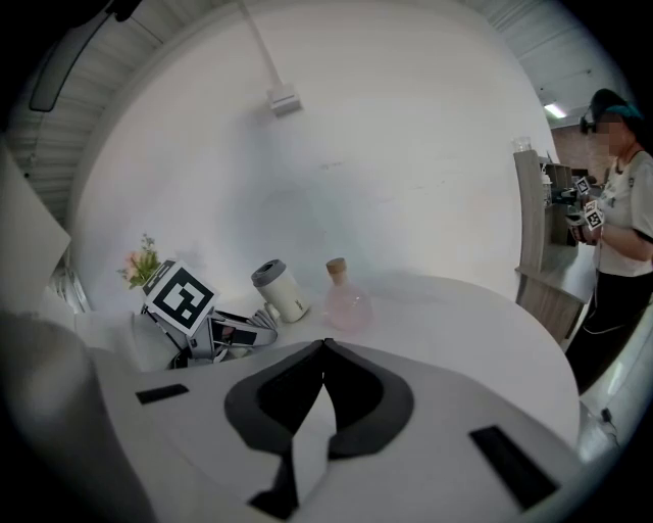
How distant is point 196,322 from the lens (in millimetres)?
138

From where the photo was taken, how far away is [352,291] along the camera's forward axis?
0.23 metres

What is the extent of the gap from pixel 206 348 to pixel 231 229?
1.393 feet

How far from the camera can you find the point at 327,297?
257mm

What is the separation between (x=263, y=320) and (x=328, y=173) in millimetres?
423

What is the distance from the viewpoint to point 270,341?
23.1 cm

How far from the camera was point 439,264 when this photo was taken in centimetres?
49.6

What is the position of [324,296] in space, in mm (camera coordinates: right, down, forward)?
(-5, 84, 369)

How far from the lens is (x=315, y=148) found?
1.316 ft

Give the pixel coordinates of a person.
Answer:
[622,203]

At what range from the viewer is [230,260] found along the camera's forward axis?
0.49 metres

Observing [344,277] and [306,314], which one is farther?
[306,314]

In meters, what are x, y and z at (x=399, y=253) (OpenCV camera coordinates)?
(0.244, -0.029, 0.489)

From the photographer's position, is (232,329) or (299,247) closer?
(232,329)

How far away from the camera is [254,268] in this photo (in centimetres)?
50.0

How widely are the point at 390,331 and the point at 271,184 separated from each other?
48.4 cm

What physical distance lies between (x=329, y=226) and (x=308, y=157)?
8.63 inches

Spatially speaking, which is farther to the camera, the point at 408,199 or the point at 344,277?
the point at 408,199
